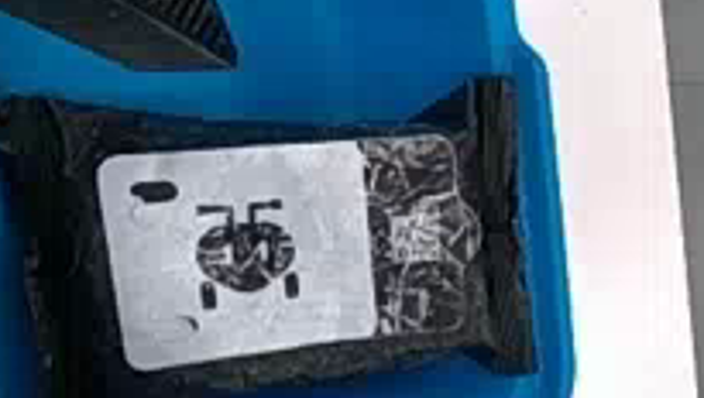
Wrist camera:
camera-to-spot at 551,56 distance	33.0 centimeters
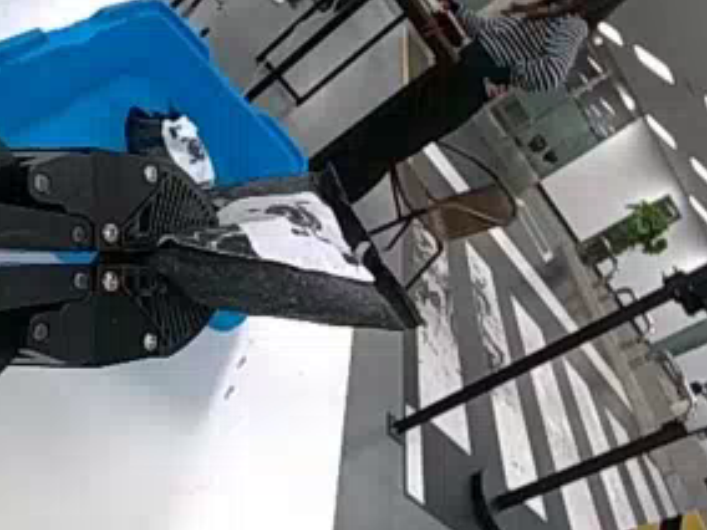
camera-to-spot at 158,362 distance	42.6 centimeters
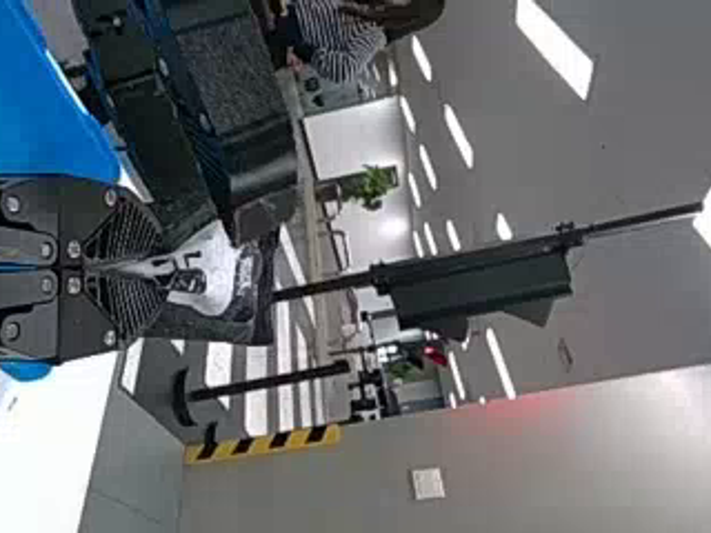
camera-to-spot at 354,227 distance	741.9 centimeters
